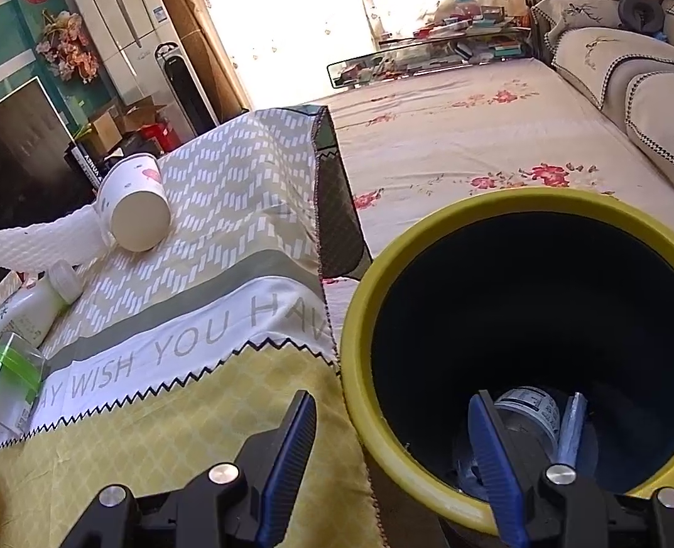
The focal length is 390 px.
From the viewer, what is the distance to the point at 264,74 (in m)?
2.65

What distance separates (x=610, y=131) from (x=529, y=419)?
1.35m

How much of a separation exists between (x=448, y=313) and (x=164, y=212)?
255mm

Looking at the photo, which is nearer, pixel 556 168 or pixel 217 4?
pixel 556 168

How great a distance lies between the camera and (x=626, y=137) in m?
1.06

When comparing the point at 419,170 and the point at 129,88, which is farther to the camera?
the point at 129,88

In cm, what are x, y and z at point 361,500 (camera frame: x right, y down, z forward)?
(0.7, 8.9, 13.4)

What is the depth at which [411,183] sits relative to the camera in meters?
1.24

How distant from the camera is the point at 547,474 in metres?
0.07

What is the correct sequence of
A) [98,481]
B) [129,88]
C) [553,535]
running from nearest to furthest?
[553,535], [98,481], [129,88]

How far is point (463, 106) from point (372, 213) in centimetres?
85.3

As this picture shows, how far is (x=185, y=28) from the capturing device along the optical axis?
2.26 m

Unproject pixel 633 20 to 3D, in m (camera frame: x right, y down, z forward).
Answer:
(1.389, -1.338, 1.178)

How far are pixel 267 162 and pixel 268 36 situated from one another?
9.068ft

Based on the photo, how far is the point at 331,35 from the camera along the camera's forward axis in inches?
95.06

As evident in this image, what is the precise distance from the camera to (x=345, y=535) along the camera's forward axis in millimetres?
118

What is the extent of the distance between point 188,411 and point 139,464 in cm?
4.1

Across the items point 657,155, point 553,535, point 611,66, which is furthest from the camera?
point 611,66

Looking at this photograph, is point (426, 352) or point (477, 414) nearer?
point (477, 414)

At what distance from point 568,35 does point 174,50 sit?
7.384 feet

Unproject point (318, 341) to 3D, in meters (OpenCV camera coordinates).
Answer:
(-0.010, 0.035, 0.202)

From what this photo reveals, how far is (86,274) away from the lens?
338 millimetres

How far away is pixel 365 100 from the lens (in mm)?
2049
